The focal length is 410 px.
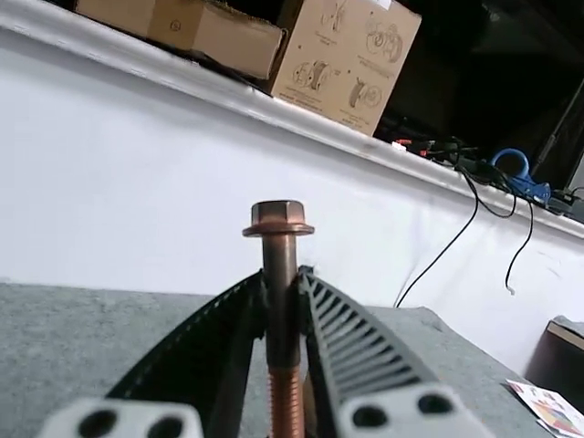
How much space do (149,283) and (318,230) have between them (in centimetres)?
24.2

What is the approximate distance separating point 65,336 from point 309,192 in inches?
13.04

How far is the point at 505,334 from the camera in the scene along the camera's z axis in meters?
1.009

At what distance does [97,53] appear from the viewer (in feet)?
1.183

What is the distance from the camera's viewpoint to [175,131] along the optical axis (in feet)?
1.443

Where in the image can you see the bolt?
(280, 275)

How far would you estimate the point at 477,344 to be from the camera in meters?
0.950

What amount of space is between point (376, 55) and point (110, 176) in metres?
0.380

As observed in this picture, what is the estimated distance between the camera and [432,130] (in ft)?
2.672

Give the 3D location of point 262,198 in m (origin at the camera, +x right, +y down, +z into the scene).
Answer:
(-0.037, -0.028, 0.527)

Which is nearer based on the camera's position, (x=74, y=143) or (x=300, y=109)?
(x=74, y=143)

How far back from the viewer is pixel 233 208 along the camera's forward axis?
509 millimetres

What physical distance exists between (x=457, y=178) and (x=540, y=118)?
0.470m

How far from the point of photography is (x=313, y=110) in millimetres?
558

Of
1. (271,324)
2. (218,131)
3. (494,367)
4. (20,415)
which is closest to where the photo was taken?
(271,324)

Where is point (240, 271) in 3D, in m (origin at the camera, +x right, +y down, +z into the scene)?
(-0.068, 0.068, 0.547)

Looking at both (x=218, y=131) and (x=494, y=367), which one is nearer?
(x=218, y=131)

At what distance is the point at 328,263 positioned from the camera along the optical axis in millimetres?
628
